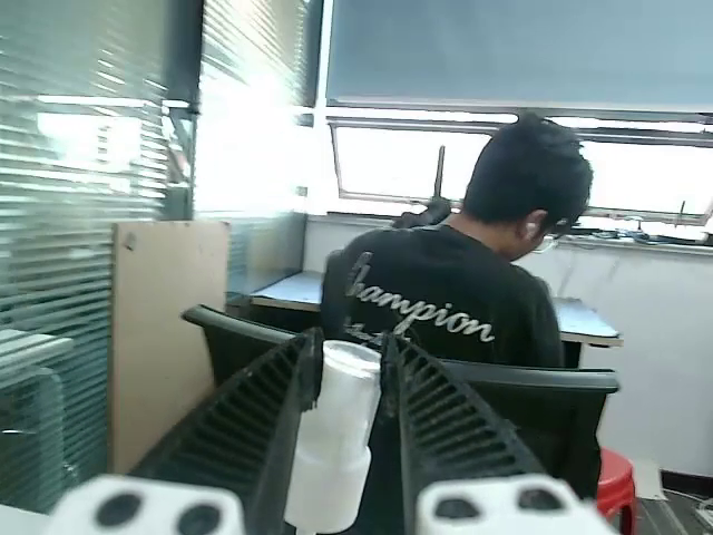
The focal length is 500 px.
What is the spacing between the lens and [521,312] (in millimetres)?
762

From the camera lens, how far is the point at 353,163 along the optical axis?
2.141m

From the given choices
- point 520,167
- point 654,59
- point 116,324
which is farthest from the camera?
point 654,59

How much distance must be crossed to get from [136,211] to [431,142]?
1278 mm

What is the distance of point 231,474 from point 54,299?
3.446 feet

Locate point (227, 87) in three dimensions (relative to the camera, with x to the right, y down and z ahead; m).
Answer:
(-0.400, -0.518, 1.447)

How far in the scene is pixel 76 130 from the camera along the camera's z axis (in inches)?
38.37

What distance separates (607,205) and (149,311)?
1710 millimetres

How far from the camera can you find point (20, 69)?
34.24 inches

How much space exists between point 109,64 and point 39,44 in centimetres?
15.6

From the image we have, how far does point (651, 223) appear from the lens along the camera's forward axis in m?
1.963

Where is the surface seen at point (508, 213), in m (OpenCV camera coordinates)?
(0.232, -0.089, 0.824)

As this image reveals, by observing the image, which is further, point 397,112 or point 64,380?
point 397,112

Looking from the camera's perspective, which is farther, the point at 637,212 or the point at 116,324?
the point at 637,212

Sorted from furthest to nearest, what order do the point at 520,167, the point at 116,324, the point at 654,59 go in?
the point at 654,59
the point at 116,324
the point at 520,167

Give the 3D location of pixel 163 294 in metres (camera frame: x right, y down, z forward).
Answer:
(-0.503, 0.066, 1.243)

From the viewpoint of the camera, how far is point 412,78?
2009 millimetres

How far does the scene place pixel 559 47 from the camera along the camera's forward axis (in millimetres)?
1855

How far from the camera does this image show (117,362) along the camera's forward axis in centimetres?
112.9

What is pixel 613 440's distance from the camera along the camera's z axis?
2.070m

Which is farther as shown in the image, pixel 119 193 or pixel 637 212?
pixel 637 212

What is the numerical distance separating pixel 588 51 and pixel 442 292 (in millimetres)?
1511

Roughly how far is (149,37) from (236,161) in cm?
46.9
